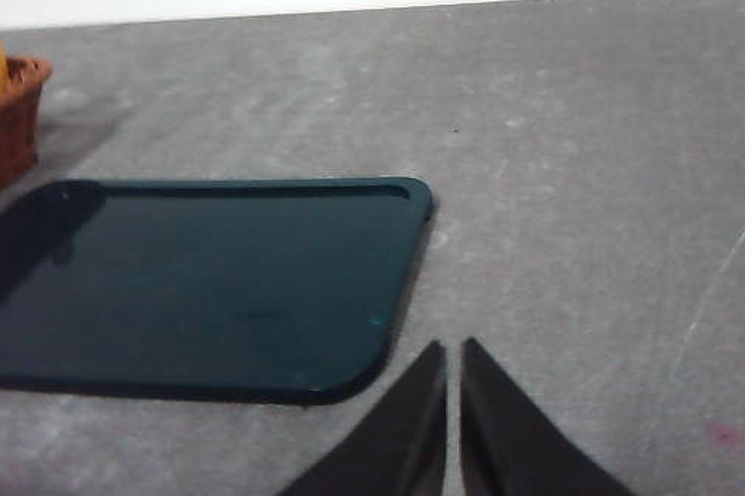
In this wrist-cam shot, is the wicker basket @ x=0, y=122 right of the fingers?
nope
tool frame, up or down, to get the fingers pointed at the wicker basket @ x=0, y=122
down
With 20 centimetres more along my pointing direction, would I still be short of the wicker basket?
yep
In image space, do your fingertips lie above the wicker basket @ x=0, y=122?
nope
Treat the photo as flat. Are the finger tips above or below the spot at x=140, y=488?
above
